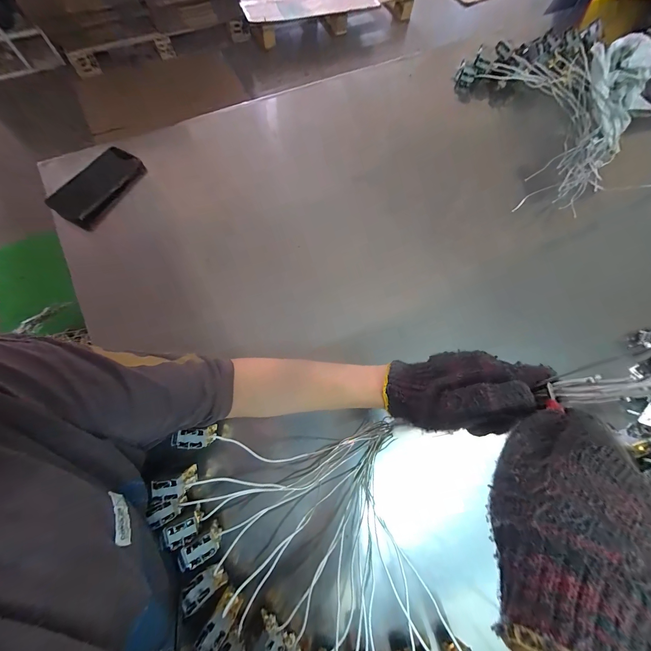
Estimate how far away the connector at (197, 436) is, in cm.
35.8
